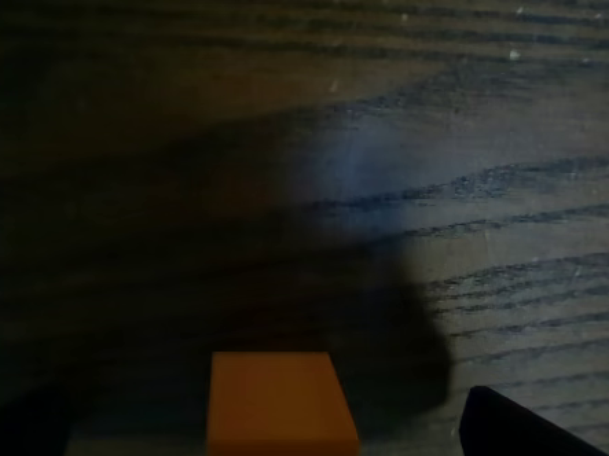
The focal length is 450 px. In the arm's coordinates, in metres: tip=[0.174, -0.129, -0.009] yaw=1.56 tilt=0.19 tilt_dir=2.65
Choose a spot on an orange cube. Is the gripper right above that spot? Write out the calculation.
Orange cube: at (282, 420)
Where the gripper would land: (260, 412)
Offset right in the picture ≈ 0.002 m
Offset up in the picture ≈ 0.011 m
Picture right, in the arm's axes = (cos(yaw), sin(yaw)) = (cos(1.56), sin(1.56)) = (0.011, 1.000)
Picture up, in the arm's axes = (-sin(yaw), cos(yaw)) = (-1.000, 0.011)
Move = offset right × picture right + offset up × picture up = 0.002 × (0.011, 1.000) + 0.011 × (-1.000, 0.011) = (-0.011, 0.002) m
Target = tip + move = (0.174, -0.129) + (-0.011, 0.002) = (0.163, -0.127) m
Length of the move = √((-0.011)² + 0.002²) = 0.011 m
Lined up (within 0.02 m)? 0.011 < 0.02, so yes
